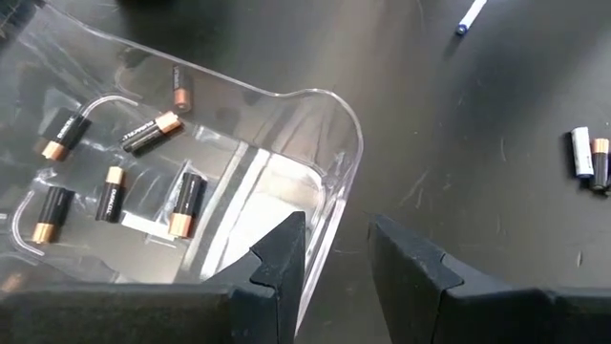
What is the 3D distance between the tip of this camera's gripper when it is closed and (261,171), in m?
0.154

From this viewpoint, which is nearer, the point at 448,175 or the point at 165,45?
the point at 448,175

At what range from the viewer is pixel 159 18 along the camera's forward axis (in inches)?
11.93

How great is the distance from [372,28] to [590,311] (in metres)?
0.306

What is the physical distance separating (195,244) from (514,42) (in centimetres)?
33.5

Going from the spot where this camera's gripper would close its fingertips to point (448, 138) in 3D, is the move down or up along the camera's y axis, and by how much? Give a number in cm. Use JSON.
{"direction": "up", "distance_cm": 5.0}

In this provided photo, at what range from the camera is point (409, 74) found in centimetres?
28.1

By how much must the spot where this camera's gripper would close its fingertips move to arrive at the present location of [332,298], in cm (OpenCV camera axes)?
(0.8, 7.3, 12.0)

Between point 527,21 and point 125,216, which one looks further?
point 527,21

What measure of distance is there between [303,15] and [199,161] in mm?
174

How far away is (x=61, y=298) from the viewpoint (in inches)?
1.37

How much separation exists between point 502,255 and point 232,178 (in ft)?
0.712

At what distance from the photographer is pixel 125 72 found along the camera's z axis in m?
0.284

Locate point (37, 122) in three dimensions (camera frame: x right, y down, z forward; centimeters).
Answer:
(-23.8, -4.6, 26.9)

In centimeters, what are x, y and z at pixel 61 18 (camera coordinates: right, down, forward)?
(-24.5, -15.5, 30.4)

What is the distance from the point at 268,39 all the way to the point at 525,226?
0.272 metres

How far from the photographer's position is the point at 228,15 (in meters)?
0.303

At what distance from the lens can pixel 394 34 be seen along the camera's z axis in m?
0.293

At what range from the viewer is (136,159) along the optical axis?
0.259 m

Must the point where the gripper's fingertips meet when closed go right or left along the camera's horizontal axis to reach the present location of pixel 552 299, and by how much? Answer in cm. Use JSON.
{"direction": "right", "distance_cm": 1.8}

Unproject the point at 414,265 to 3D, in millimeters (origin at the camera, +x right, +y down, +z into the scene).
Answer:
(23, 20, 68)

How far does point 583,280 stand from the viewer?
0.222 metres

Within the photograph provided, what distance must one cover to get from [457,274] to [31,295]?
0.069 metres

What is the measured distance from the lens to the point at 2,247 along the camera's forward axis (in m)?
0.237

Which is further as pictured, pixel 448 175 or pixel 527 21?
pixel 527 21
